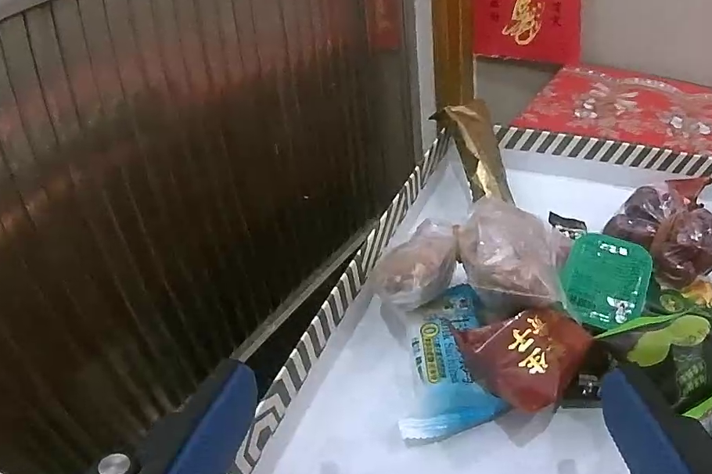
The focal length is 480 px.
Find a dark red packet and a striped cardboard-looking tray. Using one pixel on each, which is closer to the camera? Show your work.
Dark red packet: pixel (524, 357), depth ≈ 17.9 cm
Striped cardboard-looking tray: pixel (607, 152), depth ≈ 34.7 cm
Depths: 17.9 < 34.7
Closer: dark red packet
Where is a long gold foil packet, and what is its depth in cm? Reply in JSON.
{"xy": [468, 120], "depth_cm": 33.9}
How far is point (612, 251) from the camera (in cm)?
23.6
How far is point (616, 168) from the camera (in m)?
0.35
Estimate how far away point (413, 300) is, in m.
0.21
